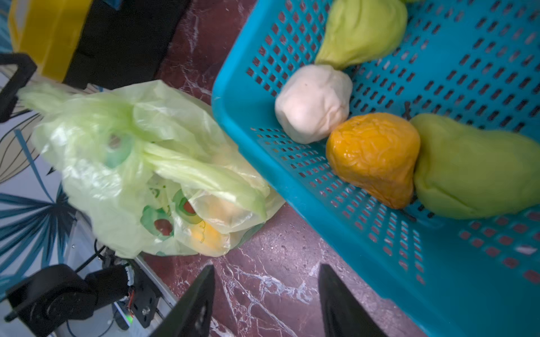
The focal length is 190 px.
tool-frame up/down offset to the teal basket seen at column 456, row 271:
Down 3.5 cm
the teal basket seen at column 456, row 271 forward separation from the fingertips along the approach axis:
2.7 cm
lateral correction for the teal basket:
Right 13.4 cm
